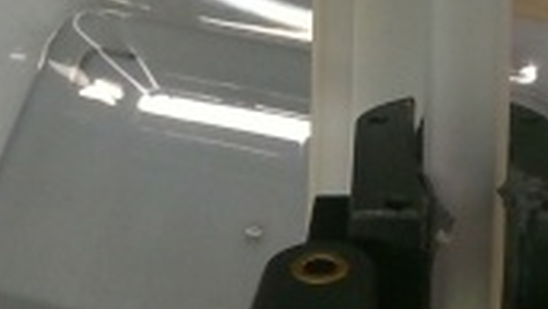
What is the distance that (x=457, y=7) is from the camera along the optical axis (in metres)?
0.076

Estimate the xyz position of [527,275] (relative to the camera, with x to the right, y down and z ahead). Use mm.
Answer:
(28, 13, 74)

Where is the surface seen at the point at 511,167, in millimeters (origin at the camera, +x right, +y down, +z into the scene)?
(30, 2, 83)

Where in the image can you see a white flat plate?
(415, 62)

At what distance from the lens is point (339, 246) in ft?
0.249

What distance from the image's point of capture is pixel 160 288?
0.903 ft

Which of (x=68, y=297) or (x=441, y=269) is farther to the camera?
(x=68, y=297)

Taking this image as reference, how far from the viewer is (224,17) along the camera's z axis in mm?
305

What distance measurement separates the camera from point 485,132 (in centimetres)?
7.9

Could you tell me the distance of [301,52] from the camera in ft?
0.963

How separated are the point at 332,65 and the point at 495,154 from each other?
11.0 cm

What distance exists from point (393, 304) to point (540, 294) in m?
0.016

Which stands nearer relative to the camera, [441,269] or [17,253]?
[441,269]

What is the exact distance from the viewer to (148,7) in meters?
0.313

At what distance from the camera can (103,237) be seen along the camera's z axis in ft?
0.937

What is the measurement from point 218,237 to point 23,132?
0.096m

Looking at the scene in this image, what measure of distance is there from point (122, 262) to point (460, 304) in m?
0.216
